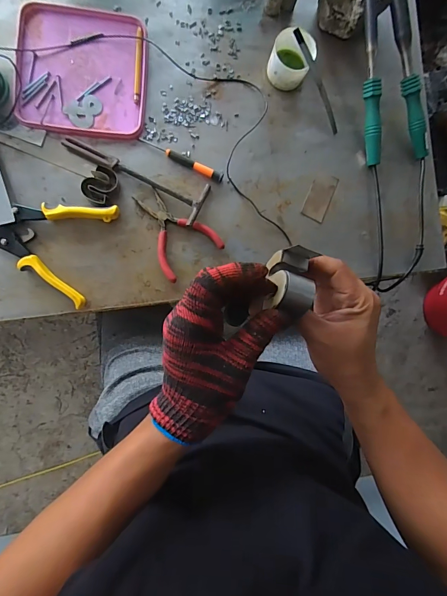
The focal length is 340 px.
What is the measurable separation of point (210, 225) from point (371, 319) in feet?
1.040

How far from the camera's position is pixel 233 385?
27.2 cm

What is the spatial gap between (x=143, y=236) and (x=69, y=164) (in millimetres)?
154

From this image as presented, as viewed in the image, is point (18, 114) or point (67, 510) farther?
point (18, 114)

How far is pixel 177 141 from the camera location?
543mm

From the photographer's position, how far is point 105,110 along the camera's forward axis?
1.727 feet

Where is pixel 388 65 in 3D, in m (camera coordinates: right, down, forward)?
(0.281, -0.394, 0.581)

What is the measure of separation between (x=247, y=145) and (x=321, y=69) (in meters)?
0.196

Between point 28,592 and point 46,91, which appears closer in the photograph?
point 28,592

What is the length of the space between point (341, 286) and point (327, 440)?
0.267 m

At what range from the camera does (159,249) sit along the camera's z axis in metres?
0.528

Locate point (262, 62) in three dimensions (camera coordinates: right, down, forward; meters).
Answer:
(0.064, -0.385, 0.560)

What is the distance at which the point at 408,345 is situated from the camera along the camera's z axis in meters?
1.429

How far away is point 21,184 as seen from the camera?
1.683 feet

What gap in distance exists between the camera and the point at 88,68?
525mm

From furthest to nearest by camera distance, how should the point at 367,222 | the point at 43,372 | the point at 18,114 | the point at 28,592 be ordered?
1. the point at 43,372
2. the point at 367,222
3. the point at 18,114
4. the point at 28,592

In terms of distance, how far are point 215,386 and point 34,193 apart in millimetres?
430

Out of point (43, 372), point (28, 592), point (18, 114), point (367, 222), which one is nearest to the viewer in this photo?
point (28, 592)

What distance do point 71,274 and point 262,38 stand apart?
1.613 ft

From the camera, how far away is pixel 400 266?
592 mm

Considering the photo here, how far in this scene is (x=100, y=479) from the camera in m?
0.296

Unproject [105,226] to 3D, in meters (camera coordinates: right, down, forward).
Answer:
(-0.181, -0.110, 0.527)

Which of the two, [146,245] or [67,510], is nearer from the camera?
[67,510]
